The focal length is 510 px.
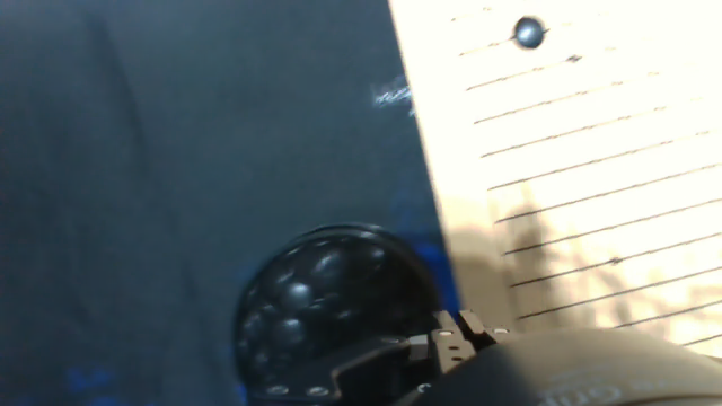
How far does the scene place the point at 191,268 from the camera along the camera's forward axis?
356mm

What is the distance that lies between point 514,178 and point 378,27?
13.5 centimetres

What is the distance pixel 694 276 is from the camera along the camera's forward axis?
0.34m

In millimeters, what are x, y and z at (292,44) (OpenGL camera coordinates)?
(-50, 107, -339)

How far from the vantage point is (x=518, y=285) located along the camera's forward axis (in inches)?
13.77

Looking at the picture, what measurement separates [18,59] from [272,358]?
0.26 m

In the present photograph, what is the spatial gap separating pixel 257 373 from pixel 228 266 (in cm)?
7.9

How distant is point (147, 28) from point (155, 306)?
0.19 metres

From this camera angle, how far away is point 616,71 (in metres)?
0.33

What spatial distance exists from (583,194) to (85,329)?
35.8cm

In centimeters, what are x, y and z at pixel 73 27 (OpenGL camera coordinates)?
(-19.7, 11.9, -34.2)

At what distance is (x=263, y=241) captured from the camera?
0.35 metres

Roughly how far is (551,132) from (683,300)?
146mm

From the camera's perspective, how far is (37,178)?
35.3 centimetres

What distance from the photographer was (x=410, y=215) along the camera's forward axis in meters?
0.35

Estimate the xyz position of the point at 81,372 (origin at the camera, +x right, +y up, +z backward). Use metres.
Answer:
(-0.204, -0.120, -0.365)

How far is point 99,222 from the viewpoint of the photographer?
355 mm

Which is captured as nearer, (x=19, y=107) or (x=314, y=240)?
(x=314, y=240)

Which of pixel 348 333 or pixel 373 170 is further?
pixel 373 170

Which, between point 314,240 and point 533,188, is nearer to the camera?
point 314,240

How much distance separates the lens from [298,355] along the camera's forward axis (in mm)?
318
